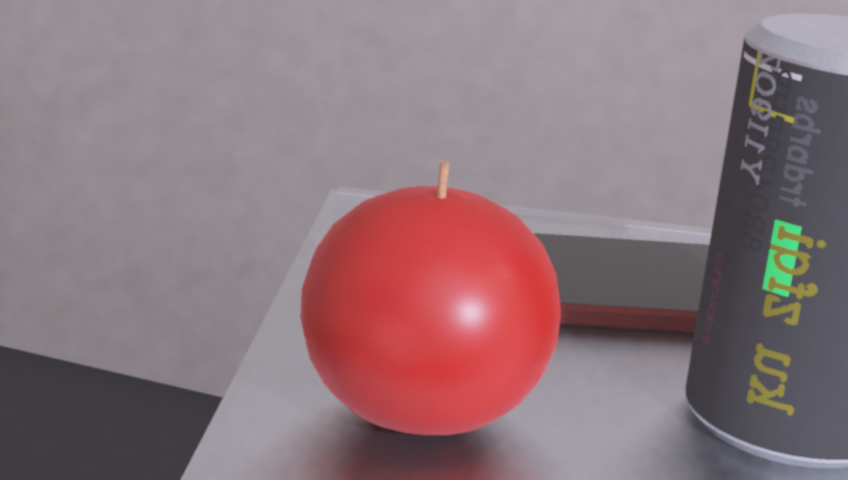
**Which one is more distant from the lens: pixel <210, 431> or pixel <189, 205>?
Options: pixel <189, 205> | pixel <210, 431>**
pixel <189, 205>

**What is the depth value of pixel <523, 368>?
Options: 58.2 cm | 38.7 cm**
38.7 cm

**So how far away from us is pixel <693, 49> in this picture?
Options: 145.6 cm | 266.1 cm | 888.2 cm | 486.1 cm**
266.1 cm

